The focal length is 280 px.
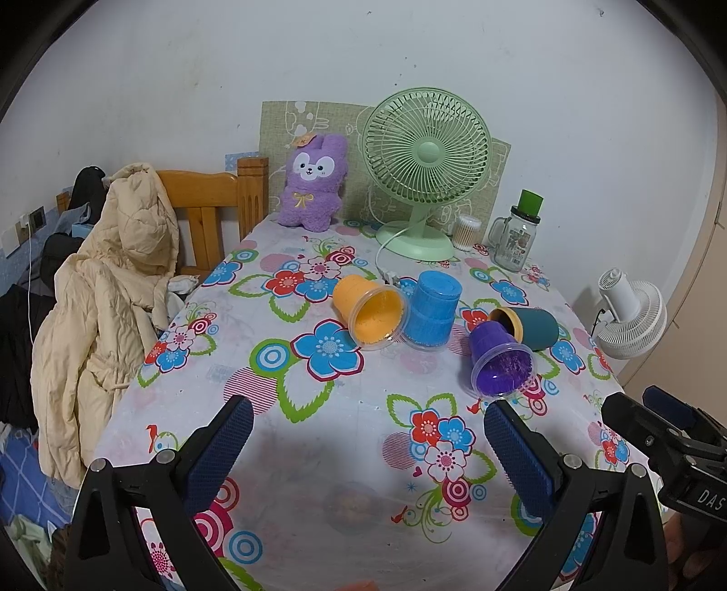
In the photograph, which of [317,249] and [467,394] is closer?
[467,394]

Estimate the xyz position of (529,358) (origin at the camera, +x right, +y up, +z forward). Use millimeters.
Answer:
(176, -45, 264)

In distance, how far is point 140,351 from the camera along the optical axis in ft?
1.096

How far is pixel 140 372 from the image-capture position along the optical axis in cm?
23.7

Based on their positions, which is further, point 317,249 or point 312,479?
point 317,249

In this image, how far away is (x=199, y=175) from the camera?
0.545m

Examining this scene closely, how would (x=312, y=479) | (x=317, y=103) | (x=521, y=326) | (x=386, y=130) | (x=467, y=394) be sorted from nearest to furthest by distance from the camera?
1. (x=312, y=479)
2. (x=467, y=394)
3. (x=521, y=326)
4. (x=386, y=130)
5. (x=317, y=103)

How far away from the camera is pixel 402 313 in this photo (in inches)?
13.21

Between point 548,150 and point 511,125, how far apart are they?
0.407 feet

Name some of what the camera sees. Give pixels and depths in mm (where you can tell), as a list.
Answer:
- beige coat (109,291)
- purple plush rabbit (314,184): 522 mm
- orange cup (369,311)
- glass mug jar (516,236)
- blue cup (432,309): 310 mm
- white floor fan (632,313)

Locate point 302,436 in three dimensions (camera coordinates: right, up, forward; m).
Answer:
(-0.057, -0.107, 0.231)

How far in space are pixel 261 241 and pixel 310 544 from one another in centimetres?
50.9

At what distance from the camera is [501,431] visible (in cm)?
9.2

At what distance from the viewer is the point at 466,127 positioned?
352 mm

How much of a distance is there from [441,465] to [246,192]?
658 millimetres

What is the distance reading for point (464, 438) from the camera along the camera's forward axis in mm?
249

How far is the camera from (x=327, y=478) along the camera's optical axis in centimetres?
20.3

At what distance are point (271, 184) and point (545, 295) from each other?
69.1cm
